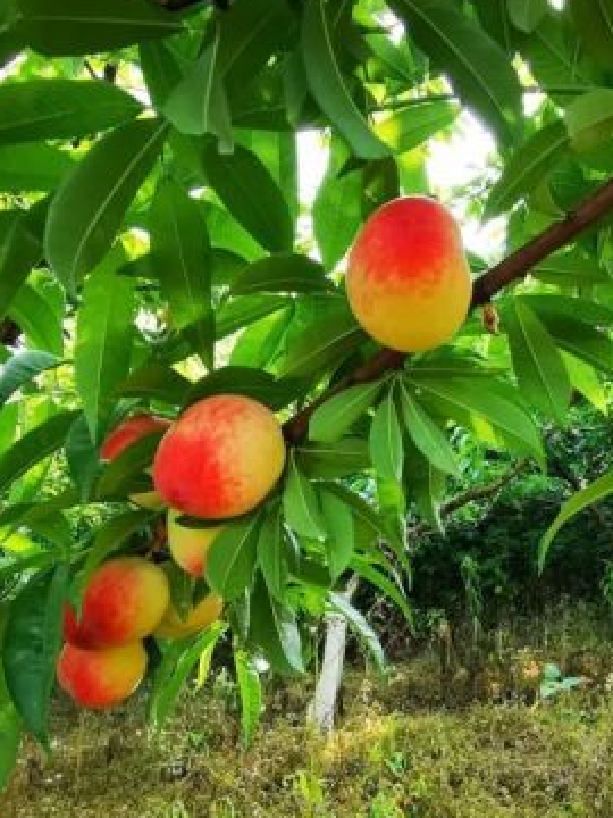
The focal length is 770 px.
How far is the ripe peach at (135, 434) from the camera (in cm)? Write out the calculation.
Opposite edges: (98, 457), (168, 418)
Actual span ≈ 6.1 cm
Span in pixels = √((168 - 98)² + (457 - 418)²) = 80 px
Depth = focal length × actual span / span in pixels = 770 × 6.1 / 80 = 58.7 cm
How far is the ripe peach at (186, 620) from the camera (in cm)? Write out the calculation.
Opposite edges: (154, 633), (223, 605)
Actual span ≈ 6.5 cm
Span in pixels = √((223 - 154)² + (633 - 605)²) = 74 px
Depth = focal length × actual span / span in pixels = 770 × 6.5 / 74 = 67.6 cm
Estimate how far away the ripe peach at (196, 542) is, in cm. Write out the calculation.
Opposite edges: (211, 526), (194, 578)
Actual span ≈ 4.0 cm
Span in pixels = √((211 - 194)² + (578 - 526)²) = 55 px
Depth = focal length × actual span / span in pixels = 770 × 4.0 / 55 = 56.0 cm
